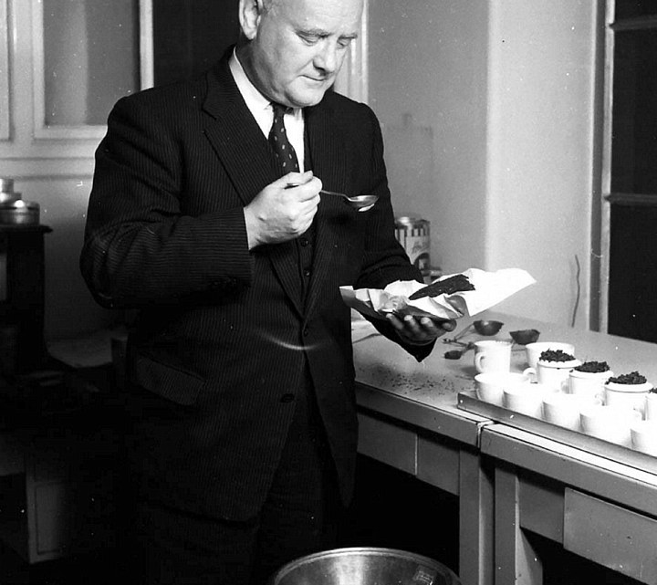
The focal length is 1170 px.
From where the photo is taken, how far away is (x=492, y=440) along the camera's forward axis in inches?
88.8

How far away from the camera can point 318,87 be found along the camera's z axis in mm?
2330

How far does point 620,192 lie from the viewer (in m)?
3.94

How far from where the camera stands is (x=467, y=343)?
3063mm

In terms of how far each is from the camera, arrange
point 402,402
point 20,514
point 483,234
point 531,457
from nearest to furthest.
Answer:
1. point 531,457
2. point 402,402
3. point 20,514
4. point 483,234

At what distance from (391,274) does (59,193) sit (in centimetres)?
155

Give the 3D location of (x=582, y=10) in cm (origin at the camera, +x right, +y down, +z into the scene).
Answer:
(85, -94, 392)

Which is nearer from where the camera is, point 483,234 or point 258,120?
point 258,120

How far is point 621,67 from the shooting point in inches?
153

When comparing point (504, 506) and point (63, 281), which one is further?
point (63, 281)

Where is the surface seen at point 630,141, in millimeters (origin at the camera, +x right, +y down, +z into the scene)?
(1001, -500, 3885)

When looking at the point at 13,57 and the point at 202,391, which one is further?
the point at 13,57

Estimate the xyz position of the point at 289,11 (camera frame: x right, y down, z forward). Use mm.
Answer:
(-75, -541, 2260)

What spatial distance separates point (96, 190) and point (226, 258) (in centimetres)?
34

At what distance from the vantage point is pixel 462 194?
12.7 feet

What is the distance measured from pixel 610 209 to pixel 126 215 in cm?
222

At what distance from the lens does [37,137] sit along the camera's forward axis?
3.69 metres

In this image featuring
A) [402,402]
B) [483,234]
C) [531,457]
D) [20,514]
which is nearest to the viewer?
[531,457]

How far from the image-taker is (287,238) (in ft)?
7.19

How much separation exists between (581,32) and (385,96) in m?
0.71

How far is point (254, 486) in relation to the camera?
7.53 ft

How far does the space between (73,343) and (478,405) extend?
1.72 meters

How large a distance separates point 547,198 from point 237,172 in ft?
6.12
